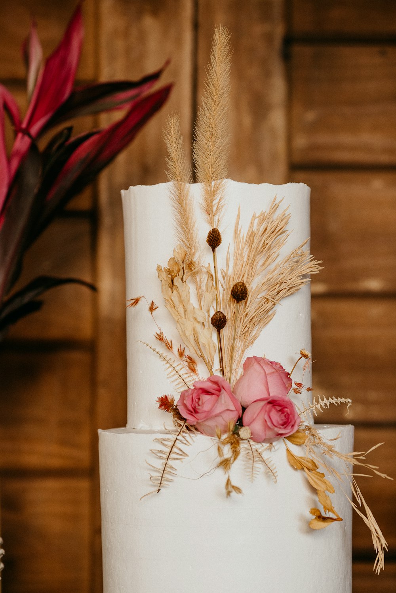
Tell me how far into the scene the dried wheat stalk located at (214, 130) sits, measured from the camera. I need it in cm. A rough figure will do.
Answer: roughly 73cm
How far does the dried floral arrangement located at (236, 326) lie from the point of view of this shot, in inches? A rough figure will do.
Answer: roughly 28in
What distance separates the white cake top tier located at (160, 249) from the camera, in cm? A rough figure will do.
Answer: roughly 75cm
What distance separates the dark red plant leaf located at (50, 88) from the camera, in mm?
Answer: roughly 806mm
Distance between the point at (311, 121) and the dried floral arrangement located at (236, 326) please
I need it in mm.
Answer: roughly 369mm
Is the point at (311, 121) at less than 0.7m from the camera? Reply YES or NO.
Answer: NO
